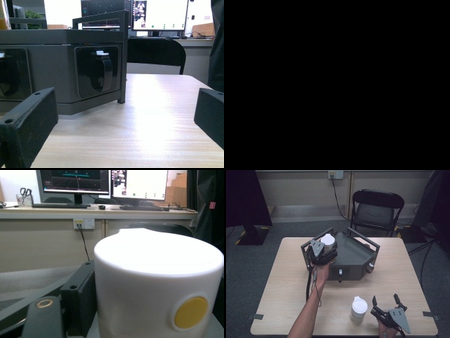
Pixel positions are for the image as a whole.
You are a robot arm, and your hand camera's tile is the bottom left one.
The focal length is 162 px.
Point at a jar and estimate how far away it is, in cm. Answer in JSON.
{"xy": [156, 289], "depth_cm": 5.7}
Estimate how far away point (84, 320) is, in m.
0.074
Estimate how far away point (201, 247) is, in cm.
8.4
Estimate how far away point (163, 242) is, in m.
0.087
